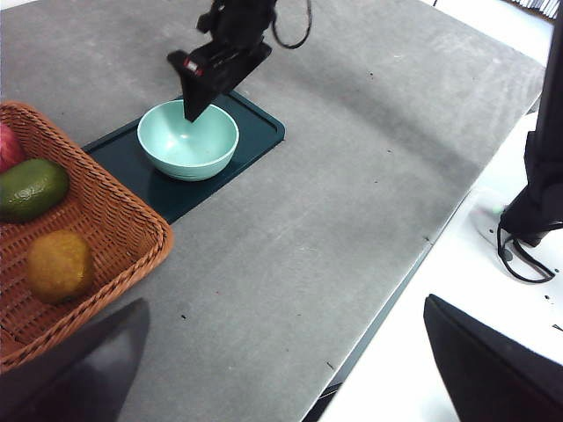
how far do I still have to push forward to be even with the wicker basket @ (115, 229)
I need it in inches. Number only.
11.7
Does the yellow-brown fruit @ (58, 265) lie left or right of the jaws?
left
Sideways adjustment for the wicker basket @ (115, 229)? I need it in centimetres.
18.8 to the left
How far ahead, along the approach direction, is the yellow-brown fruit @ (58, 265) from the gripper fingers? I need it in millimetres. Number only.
223
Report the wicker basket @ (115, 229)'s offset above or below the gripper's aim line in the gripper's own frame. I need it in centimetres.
9.9 down
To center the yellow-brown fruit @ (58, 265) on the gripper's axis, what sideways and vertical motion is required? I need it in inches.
8.3 to the left / 4.1 down
